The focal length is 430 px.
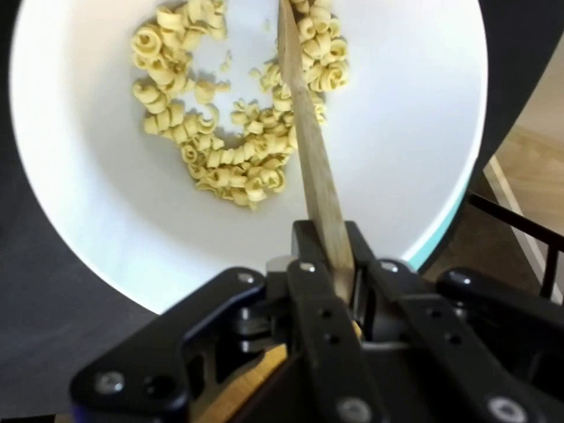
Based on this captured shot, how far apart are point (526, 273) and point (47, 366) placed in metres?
1.88

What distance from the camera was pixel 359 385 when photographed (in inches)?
3.12

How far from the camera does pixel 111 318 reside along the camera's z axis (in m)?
0.47

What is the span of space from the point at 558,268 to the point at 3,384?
1.01 metres

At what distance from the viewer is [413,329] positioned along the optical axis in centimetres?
9.9

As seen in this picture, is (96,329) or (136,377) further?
(96,329)

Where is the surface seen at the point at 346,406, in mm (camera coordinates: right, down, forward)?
(11, 33, 74)

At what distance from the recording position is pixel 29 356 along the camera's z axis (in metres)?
0.45

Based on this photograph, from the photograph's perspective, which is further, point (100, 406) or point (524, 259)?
point (524, 259)

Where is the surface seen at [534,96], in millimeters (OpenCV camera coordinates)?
(620, -285, 1114)

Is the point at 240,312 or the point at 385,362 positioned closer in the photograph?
the point at 385,362

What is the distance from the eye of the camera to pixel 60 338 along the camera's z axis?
45.6 cm

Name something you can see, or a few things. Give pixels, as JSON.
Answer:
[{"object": "pasta", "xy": [235, 162]}]

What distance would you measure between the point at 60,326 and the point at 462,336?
46.2 centimetres

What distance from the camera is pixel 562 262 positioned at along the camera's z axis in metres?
0.92

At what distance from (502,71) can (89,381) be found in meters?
0.53

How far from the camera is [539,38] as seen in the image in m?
0.49

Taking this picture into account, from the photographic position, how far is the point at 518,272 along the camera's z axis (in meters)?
1.84
